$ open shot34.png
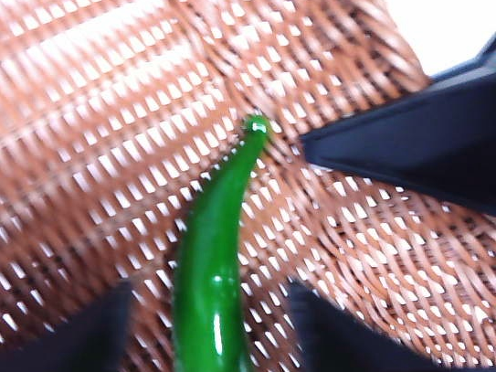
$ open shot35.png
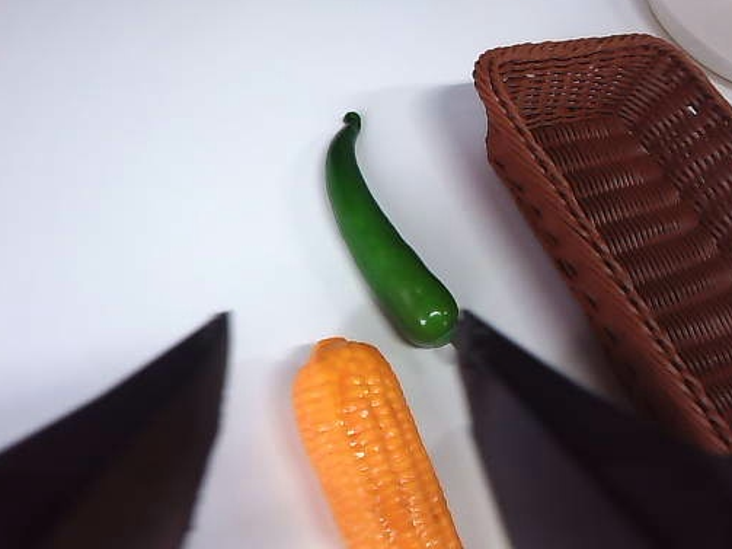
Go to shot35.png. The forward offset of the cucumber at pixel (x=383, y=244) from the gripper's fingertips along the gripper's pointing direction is 8.1 inches.
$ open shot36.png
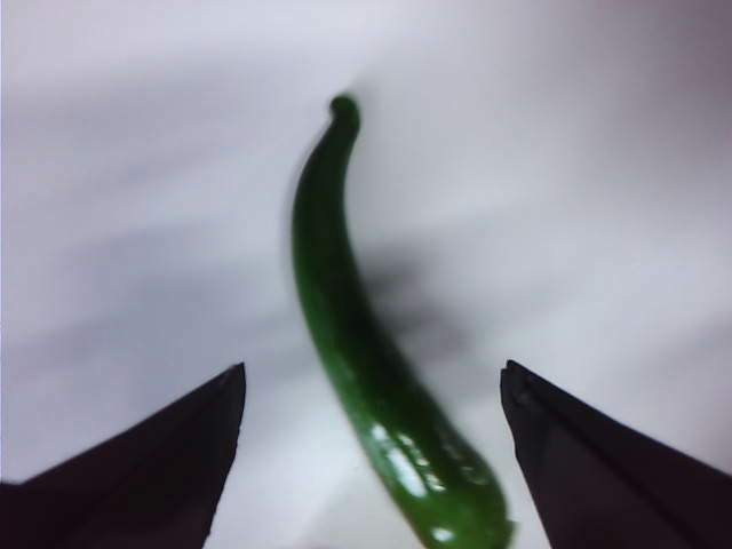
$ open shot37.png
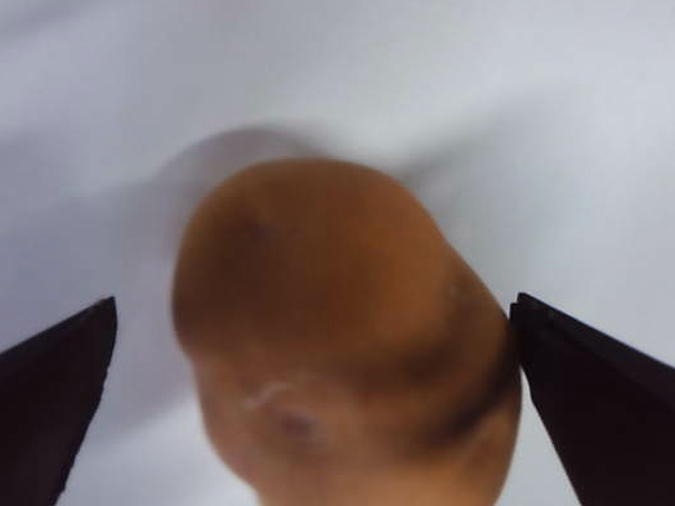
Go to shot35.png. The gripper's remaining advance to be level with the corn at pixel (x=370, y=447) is 3.9 inches.
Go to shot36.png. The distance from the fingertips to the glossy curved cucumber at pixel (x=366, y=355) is 1.3 inches.
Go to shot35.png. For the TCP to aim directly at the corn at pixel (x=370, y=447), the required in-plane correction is 0.4 inches to the right and 4.5 inches down.
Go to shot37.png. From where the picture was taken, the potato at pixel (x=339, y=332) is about 4.0 inches away.
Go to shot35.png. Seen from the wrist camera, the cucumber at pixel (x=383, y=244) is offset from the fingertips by 0.8 inches to the right.
